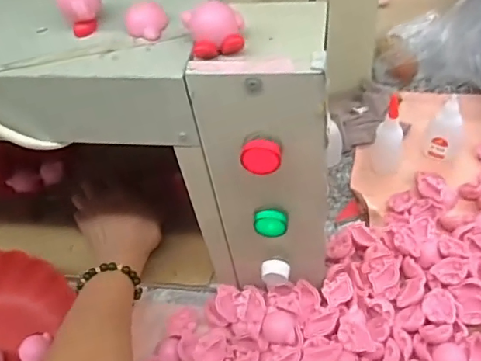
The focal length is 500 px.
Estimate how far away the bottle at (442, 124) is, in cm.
58.7
